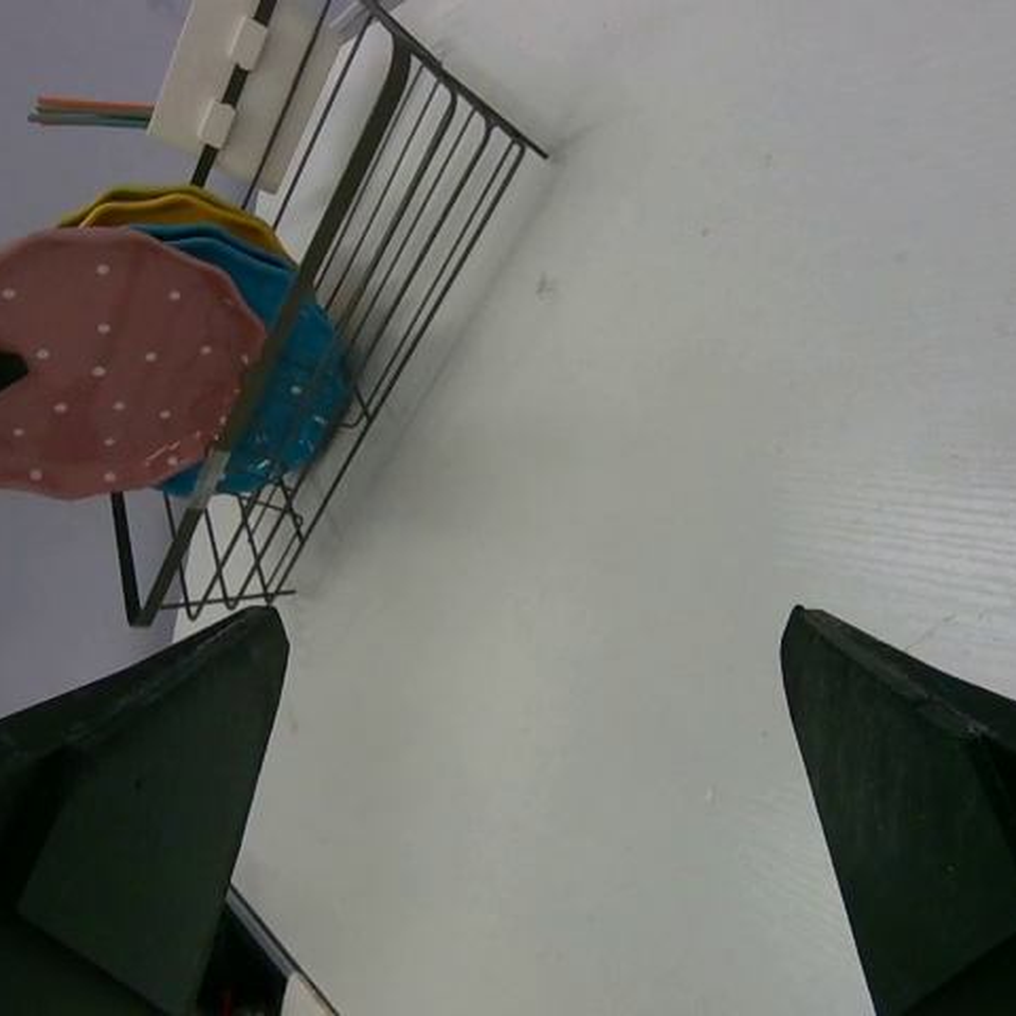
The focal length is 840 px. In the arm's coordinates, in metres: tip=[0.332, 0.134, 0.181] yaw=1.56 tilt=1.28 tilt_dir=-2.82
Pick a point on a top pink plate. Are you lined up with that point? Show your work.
Top pink plate: pixel (138, 339)
Where the gripper would land if lowered straight down: (954, 670)
Offset right in the picture: about -0.370 m
Offset up in the picture: about 0.205 m
Picture right, in the arm's axes = (cos(yaw), sin(yaw)) = (cos(1.56), sin(1.56)) = (0.011, 1.000)
Picture up, in the arm's axes = (-sin(yaw), cos(yaw)) = (-1.000, 0.011)
Move = offset right * picture right + offset up * picture up = -0.370 * (0.011, 1.000) + 0.205 * (-1.000, 0.011) = (-0.209, -0.368) m
New position = tip + move = (0.332, 0.134) + (-0.209, -0.368) = (0.123, -0.234) m
Distance to move = sqrt((-0.209)^2 + (-0.368)^2) = 0.423 m
Lined up (within 0.02 m)? 0.423 >= 0.02, so no
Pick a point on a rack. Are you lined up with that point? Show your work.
Rack: pixel (424, 159)
Where the gripper would land if lowered straight down: (954, 670)
Offset right in the picture: about -0.255 m
Offset up in the picture: about 0.322 m
Picture right, in the arm's axes = (cos(yaw), sin(yaw)) = (cos(1.56), sin(1.56)) = (0.011, 1.000)
Picture up, in the arm's axes = (-sin(yaw), cos(yaw)) = (-1.000, 0.011)
Move = offset right * picture right + offset up * picture up = -0.255 * (0.011, 1.000) + 0.322 * (-1.000, 0.011) = (-0.325, -0.251) m
New position = tip + move = (0.332, 0.134) + (-0.325, -0.251) = (0.007, -0.117) m
Distance to move = sqrt((-0.325)^2 + (-0.251)^2) = 0.411 m
Lined up (within 0.02 m)? 0.411 >= 0.02, so no
